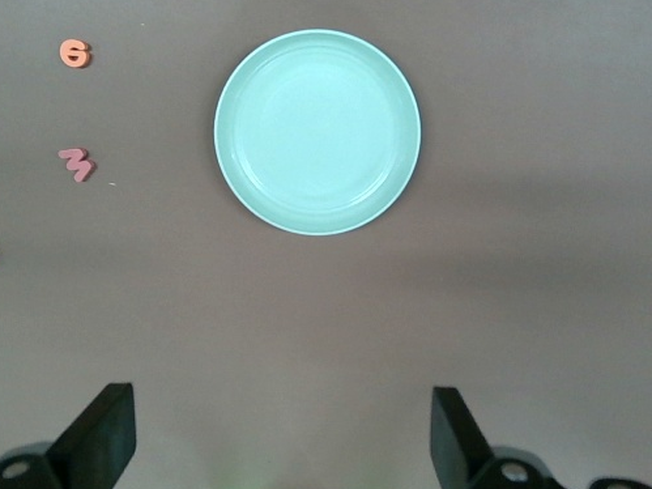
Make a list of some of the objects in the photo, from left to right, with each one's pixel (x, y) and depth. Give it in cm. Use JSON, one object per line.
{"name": "orange number magnet", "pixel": [75, 52], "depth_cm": 48.2}
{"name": "pink number magnet", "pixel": [82, 168], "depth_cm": 51.7}
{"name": "light turquoise plate", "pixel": [318, 132], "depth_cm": 50.6}

